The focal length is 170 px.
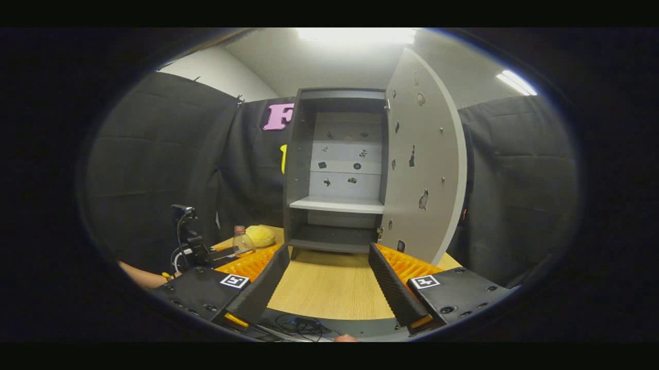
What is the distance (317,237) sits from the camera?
0.720 meters

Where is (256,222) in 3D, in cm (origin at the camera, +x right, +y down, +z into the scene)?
(-45.7, 23.2, 92.1)

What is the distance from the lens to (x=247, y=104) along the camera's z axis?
3.334 feet

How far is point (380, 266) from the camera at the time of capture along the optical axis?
11.6 cm

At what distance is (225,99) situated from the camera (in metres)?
1.003

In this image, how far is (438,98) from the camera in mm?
179

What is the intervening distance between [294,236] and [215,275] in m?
0.669

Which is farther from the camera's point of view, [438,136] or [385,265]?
[438,136]

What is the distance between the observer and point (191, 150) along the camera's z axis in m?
0.898

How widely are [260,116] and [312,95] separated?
1.810 feet

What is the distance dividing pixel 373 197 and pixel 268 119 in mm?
910

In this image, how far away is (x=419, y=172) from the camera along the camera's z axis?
29.8 cm

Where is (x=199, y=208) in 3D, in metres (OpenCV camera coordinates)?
(-0.901, 0.151, 0.863)

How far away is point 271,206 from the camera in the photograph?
3.014 feet

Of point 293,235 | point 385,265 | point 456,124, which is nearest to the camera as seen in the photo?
point 385,265

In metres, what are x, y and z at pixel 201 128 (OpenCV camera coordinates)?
(-1.041, -0.553, 0.939)

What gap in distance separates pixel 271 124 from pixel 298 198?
2.180 ft

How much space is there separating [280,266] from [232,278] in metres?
0.057

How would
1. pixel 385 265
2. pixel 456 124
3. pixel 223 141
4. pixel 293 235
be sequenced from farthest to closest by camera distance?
pixel 223 141, pixel 293 235, pixel 456 124, pixel 385 265

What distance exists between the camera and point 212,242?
0.881m

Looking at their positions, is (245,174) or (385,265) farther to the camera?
(245,174)

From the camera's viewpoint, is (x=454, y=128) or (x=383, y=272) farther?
(x=454, y=128)

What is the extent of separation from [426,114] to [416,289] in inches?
12.25
